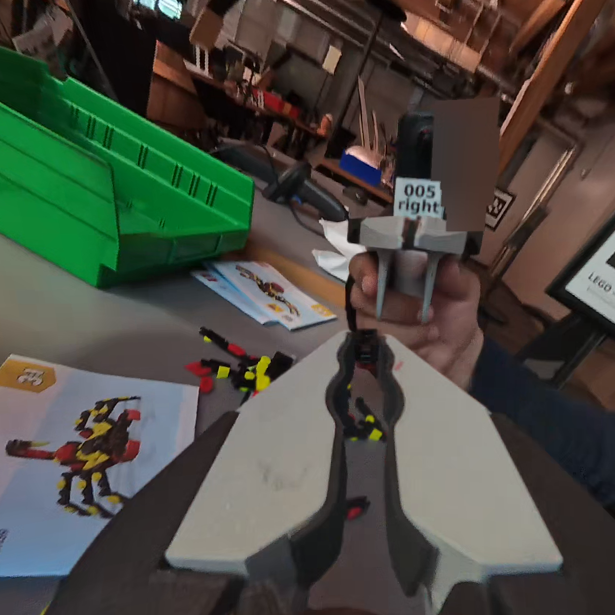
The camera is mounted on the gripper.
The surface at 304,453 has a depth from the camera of 0.081 m.
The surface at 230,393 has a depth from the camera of 0.301 m.
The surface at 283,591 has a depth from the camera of 0.065 m.
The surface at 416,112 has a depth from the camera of 0.299 m.
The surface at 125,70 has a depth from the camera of 2.787 m.
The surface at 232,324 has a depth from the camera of 0.399 m.
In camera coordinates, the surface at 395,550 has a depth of 0.068 m.
